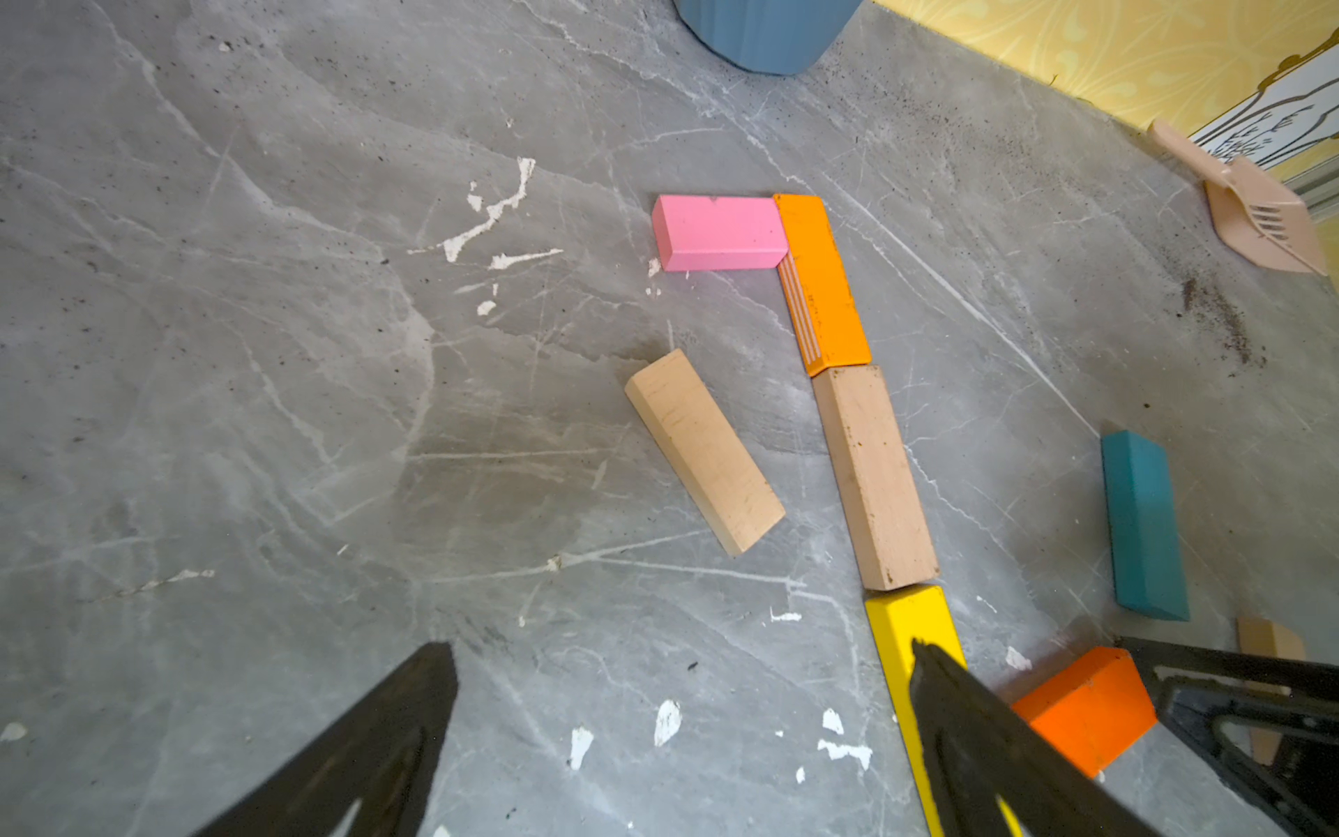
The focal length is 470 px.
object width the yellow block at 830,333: 3.1 centimeters
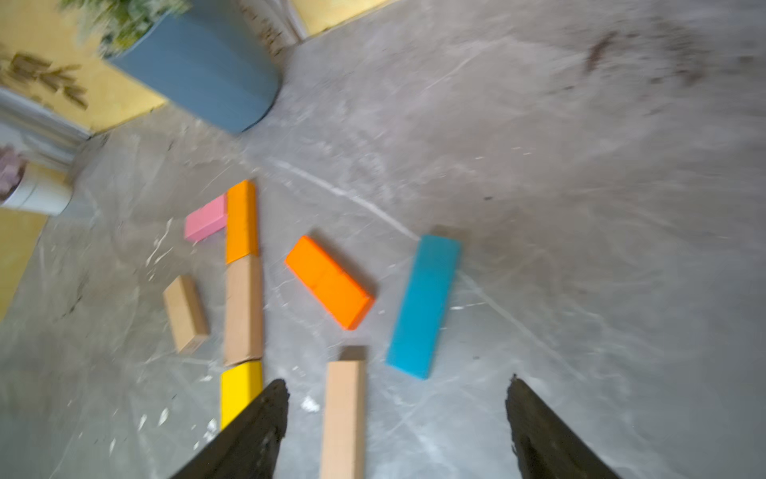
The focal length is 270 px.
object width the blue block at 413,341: 2.9 centimeters
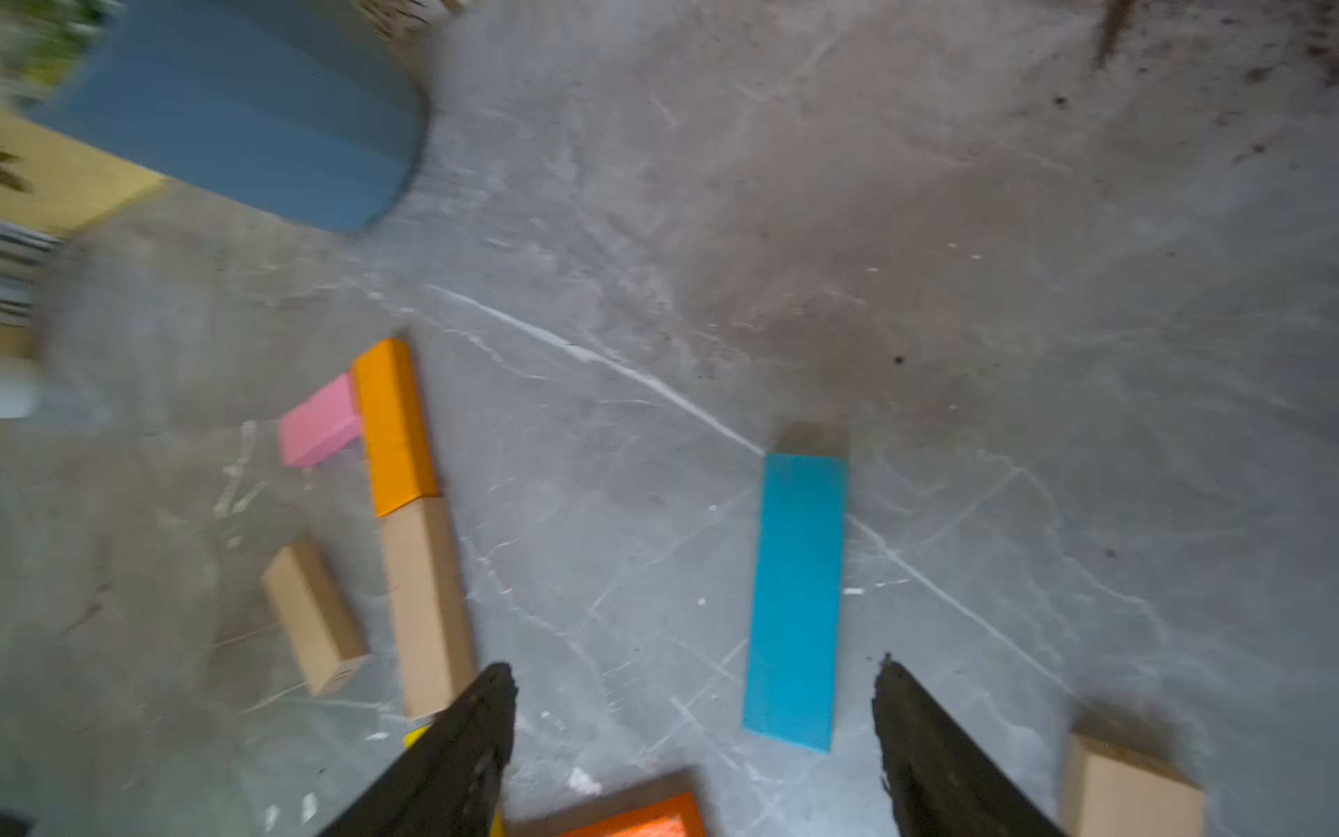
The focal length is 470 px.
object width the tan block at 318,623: 3.7 centimeters
